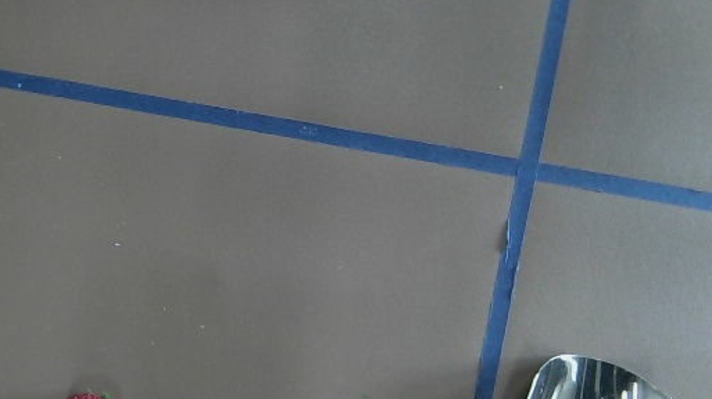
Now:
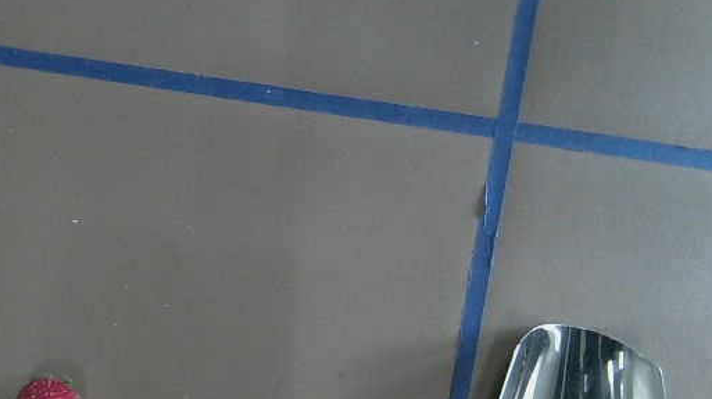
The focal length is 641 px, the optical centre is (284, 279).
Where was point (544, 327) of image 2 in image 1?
[562, 357]
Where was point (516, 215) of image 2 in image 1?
[537, 250]
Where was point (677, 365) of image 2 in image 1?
[688, 397]
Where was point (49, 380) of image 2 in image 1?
[88, 395]
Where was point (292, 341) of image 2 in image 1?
[320, 364]
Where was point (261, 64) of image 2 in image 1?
[298, 102]
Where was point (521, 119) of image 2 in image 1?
[542, 160]
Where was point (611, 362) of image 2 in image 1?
[625, 392]
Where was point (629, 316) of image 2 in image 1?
[642, 349]
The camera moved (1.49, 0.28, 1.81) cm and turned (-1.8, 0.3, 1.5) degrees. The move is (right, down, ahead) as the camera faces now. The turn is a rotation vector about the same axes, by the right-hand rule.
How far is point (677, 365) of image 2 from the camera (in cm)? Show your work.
Match in image 1: (688, 397)
Lens distortion: small
Corrected for the turn = (688, 397) rotated by (1.8, -0.3, -1.5) degrees = (684, 365)
Disparity in x = 684 - 677 = 7 px, too small to triangulate
Estimated depth ≈ 32.6 cm
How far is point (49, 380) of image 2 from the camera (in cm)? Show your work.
Match in image 1: (88, 395)
Lens distortion: small
Corrected for the turn = (88, 395) rotated by (1.8, -0.3, -1.5) degrees = (88, 380)
Disparity in x = 88 - 49 = 39 px
Pixels from centre = 88 - 284 = -196 px
Depth = (focal length · move right - pixels from centre · move ahead) / disparity = (641 · 1.49 - (-196) · 1.81) / 39 = (955.09 - (-354.76)) / 39 = 1309.85 / 39 = 33.6 cm
